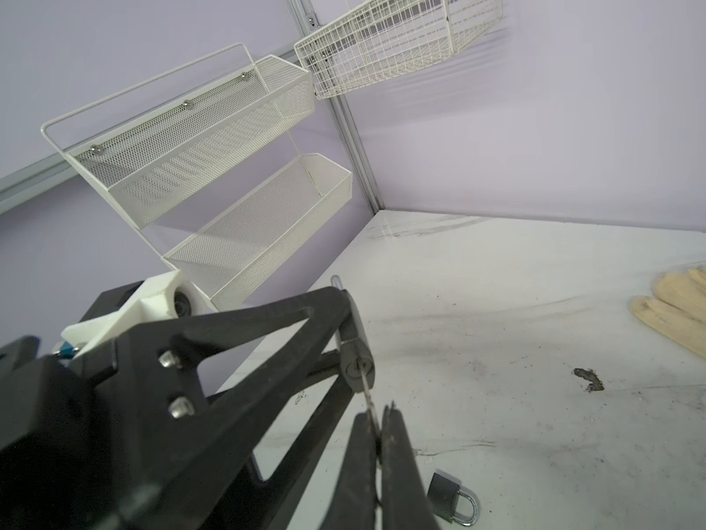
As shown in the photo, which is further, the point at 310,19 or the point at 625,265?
the point at 310,19

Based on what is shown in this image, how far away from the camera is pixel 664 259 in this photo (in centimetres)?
38.1

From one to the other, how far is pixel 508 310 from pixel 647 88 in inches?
12.78

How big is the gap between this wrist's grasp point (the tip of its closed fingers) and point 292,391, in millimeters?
28

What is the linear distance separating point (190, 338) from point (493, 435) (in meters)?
0.345

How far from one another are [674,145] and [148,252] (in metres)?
0.788

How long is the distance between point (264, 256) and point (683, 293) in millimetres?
560

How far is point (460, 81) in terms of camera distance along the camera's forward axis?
50.0cm

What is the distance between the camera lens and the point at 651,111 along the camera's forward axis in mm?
362

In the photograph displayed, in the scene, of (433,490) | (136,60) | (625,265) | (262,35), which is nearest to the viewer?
(433,490)

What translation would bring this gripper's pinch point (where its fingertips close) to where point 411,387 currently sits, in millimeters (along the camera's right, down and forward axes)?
(78, 111, 319)

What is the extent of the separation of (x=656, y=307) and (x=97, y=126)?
0.762m

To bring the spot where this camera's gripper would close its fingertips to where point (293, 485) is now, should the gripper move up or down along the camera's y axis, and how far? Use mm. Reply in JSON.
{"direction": "down", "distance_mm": 26}

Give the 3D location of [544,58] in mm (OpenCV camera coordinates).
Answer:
(278, -280, 403)

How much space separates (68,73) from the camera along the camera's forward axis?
16.18 inches

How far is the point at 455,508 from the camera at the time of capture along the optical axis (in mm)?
298

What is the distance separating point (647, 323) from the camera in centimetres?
33.3

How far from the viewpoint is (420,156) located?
66.0 cm

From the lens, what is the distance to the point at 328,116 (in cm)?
70.8

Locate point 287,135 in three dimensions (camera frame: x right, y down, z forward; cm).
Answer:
(-13.4, -25.4, 63.0)

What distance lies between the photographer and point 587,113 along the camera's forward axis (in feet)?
1.341

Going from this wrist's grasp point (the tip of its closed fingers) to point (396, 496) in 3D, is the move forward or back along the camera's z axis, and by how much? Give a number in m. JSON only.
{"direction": "back", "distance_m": 0.032}

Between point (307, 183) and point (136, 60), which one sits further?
point (307, 183)

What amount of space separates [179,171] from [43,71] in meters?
0.205

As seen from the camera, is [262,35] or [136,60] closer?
[136,60]

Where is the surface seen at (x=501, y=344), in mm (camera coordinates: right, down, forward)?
(208, 103, 401)

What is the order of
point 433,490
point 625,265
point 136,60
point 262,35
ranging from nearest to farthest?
point 433,490 < point 625,265 < point 136,60 < point 262,35
